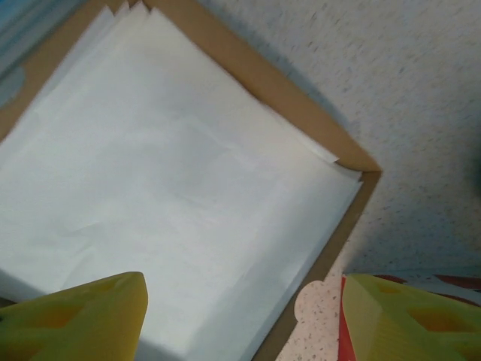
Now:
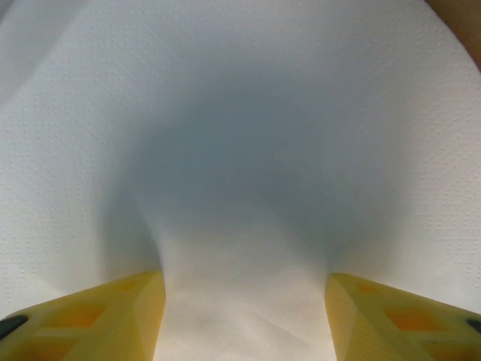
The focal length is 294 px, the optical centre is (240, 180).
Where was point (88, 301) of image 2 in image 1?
on the gripper
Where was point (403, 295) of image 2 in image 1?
on the gripper
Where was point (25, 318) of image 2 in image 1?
on the gripper
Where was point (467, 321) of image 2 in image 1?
on the gripper
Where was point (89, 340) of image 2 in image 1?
on the gripper
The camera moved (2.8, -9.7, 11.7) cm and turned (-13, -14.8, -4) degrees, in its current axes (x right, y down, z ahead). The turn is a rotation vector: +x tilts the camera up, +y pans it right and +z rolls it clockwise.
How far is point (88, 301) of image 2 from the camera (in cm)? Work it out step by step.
Same point in image 1: it moves with the camera, so can't triangulate
Depth by eye ≈ 7.1 cm
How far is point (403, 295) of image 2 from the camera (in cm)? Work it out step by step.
Same point in image 1: it moves with the camera, so can't triangulate
Depth by eye ≈ 7.4 cm
